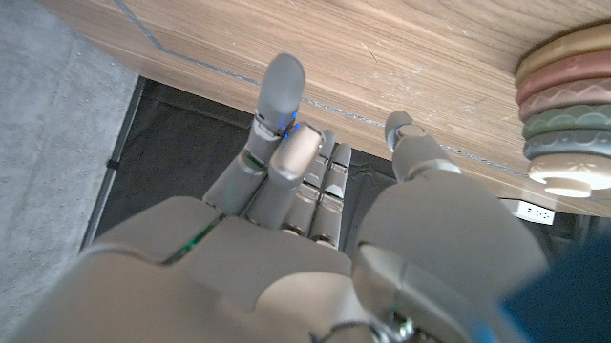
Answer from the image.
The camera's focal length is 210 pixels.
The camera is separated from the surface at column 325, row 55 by 29.1 cm.
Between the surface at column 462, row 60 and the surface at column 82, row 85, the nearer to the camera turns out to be the surface at column 462, row 60.
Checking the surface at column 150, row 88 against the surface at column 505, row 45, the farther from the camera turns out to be the surface at column 150, row 88.
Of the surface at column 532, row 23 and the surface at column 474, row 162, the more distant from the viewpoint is the surface at column 474, row 162.
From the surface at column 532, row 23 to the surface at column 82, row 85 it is 82.2 cm.
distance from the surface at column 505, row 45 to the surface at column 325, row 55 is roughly 19.0 cm
